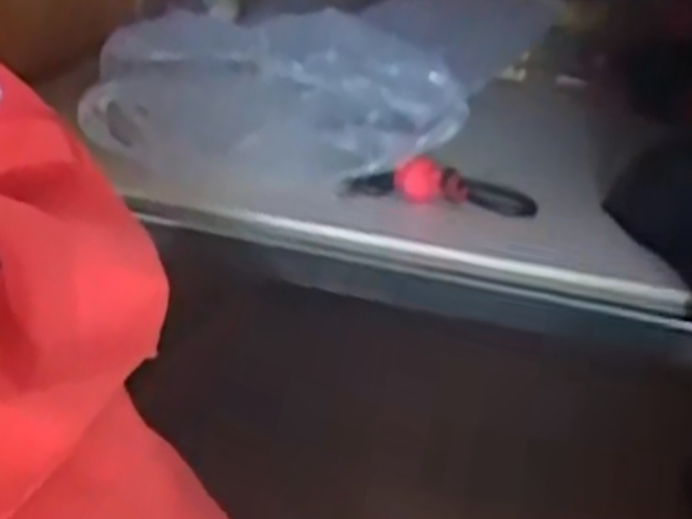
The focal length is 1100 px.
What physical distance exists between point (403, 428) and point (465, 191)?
6.50 inches

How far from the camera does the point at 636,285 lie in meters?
0.63

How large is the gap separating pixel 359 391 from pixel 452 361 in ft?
0.26

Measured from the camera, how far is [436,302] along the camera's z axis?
2.141ft

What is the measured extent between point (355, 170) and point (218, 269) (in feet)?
0.35

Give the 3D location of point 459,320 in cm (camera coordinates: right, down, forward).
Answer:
(6.8, 3.6, 65.6)

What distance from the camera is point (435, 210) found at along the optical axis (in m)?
0.69

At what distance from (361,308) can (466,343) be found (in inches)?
2.66

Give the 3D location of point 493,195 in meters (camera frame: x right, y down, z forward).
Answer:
(0.100, -0.044, 0.746)

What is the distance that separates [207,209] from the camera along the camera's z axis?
696mm

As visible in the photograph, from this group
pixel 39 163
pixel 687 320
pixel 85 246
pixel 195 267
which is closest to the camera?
pixel 85 246

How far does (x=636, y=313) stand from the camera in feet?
2.06

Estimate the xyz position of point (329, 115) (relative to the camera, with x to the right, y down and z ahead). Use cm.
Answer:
(-1.1, -9.3, 71.2)

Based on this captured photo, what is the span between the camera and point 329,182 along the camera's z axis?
0.70 meters

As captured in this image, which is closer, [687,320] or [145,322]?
[145,322]

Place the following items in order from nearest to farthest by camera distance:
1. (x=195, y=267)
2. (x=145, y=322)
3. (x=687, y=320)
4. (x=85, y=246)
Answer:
(x=145, y=322) → (x=85, y=246) → (x=687, y=320) → (x=195, y=267)

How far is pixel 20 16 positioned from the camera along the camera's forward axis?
1.01 m

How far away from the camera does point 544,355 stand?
0.66 m

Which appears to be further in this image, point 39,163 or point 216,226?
point 216,226

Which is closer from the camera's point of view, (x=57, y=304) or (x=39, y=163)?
(x=57, y=304)

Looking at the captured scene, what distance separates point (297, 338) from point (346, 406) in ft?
0.23

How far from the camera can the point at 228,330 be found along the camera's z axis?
0.72 m

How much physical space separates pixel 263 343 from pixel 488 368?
149 millimetres
